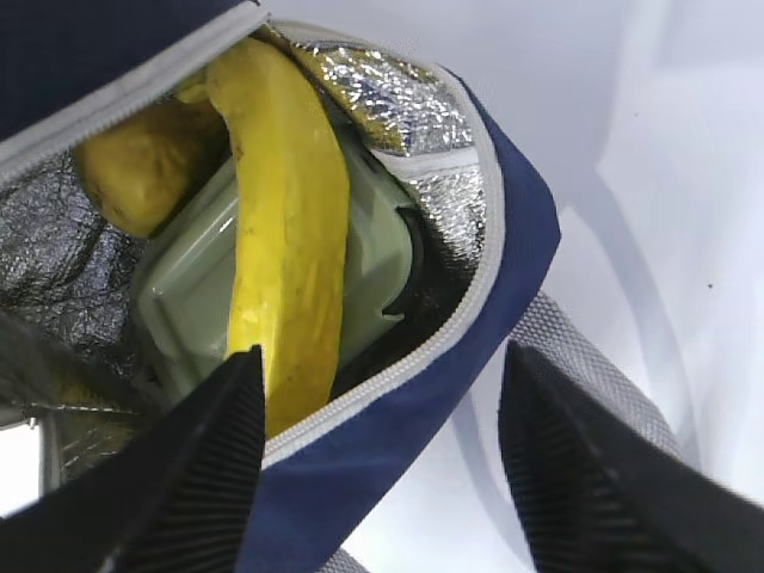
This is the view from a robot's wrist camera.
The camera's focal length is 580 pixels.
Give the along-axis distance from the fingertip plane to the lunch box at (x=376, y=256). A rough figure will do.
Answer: 4 inches.
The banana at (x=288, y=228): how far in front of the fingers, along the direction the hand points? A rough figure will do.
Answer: 3 inches.
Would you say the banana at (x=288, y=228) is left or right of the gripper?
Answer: Left.
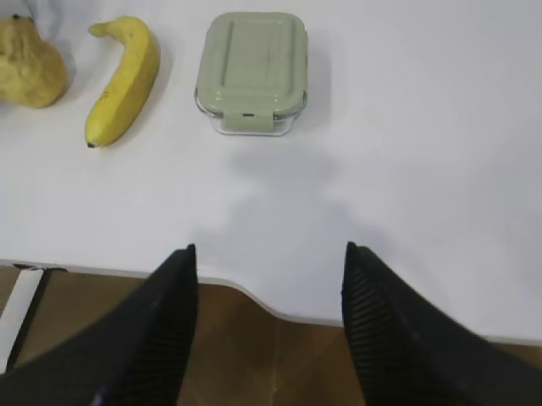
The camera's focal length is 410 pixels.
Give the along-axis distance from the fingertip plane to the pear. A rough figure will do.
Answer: 13 inches.
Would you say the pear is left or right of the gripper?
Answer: Left.
